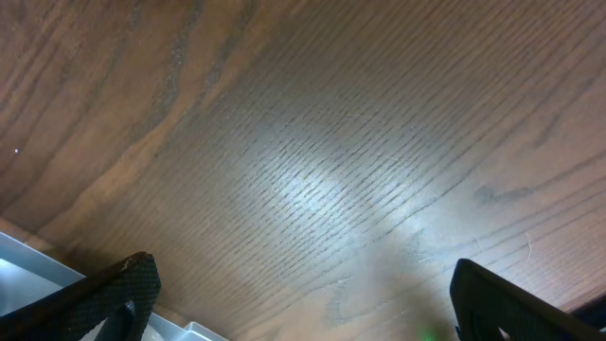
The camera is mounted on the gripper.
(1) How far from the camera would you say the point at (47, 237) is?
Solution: 0.225 metres
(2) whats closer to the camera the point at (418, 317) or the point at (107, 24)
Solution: the point at (107, 24)
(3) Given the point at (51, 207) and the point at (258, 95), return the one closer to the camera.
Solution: the point at (258, 95)
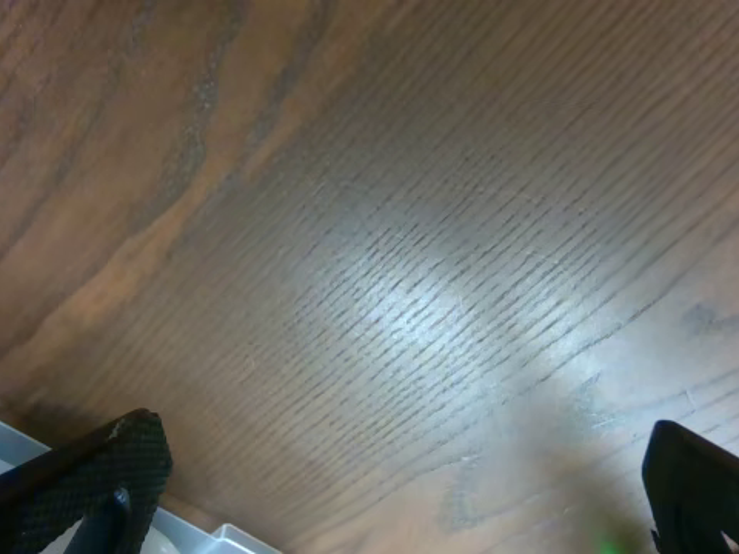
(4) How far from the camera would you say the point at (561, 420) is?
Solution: 0.250 metres
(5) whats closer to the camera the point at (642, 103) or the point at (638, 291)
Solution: the point at (642, 103)
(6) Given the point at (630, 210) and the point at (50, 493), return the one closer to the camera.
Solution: the point at (50, 493)
